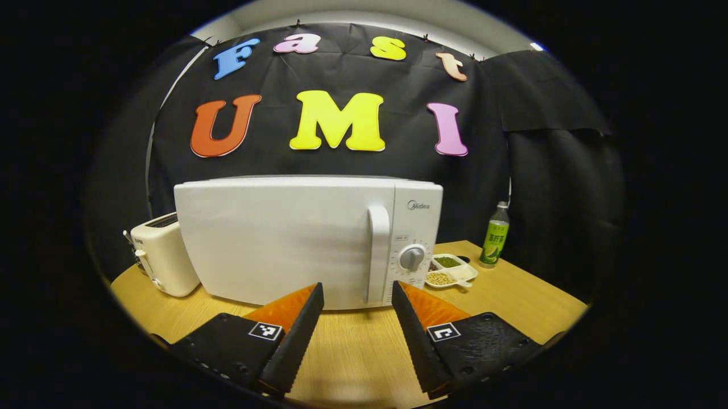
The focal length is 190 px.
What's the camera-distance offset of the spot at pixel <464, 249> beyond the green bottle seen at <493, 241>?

About 17.1 cm.

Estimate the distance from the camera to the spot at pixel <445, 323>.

About 7.1 cm.

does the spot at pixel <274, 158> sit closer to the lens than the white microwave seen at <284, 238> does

No.

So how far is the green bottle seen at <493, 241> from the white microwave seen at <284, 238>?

About 49.3 cm.

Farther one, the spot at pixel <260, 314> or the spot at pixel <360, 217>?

The spot at pixel <360, 217>.

